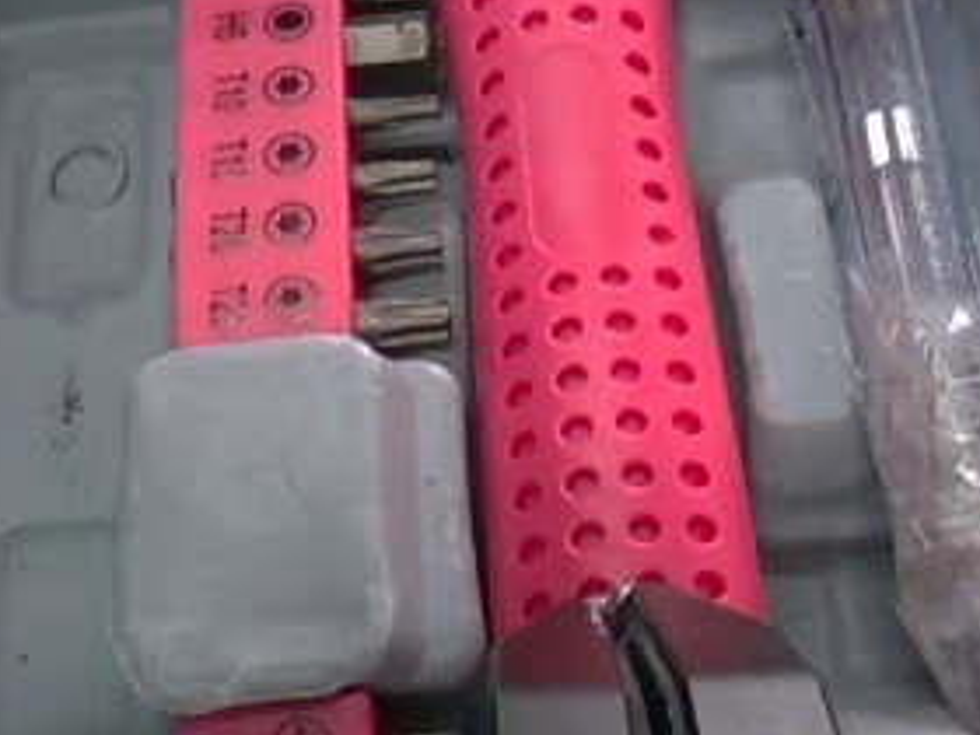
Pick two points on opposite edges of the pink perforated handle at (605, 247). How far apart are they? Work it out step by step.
Actual size ~ 2.0 cm
Edges: (470, 259), (696, 239)
Apparent size = sqrt((696 - 470)**2 + (259 - 239)**2) = 227 px
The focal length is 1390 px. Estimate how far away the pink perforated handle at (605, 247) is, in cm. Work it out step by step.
Depth = focal length * actual size / apparent size = 1390 * 2.0 / 227 = 12.2 cm
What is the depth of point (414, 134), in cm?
13.5
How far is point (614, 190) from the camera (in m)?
0.122
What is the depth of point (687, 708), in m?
0.078
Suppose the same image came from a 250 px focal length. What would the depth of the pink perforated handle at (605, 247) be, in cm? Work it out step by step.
Depth = focal length * actual size / apparent size = 250 * 2.0 / 227 = 2.2 cm
